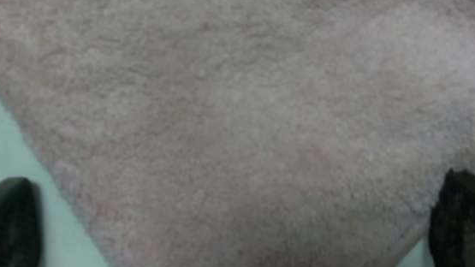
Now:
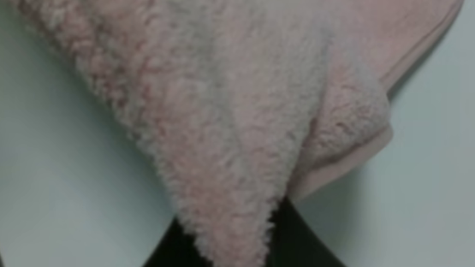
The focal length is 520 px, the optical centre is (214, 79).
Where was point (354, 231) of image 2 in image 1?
out of view
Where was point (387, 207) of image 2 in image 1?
out of view
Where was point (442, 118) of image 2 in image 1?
out of view
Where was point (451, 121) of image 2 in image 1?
out of view
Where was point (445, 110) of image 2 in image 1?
out of view
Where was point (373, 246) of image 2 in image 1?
out of view
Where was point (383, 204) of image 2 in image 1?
out of view
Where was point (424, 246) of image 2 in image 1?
out of view
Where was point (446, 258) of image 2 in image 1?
out of view
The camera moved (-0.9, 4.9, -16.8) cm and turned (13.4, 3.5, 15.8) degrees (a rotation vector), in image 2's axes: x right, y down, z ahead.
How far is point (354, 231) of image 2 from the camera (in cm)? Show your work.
Same point in image 1: out of view, so can't triangulate
Depth: about 27.6 cm
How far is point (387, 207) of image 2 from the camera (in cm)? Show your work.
Same point in image 1: out of view, so can't triangulate
Depth: about 27.9 cm
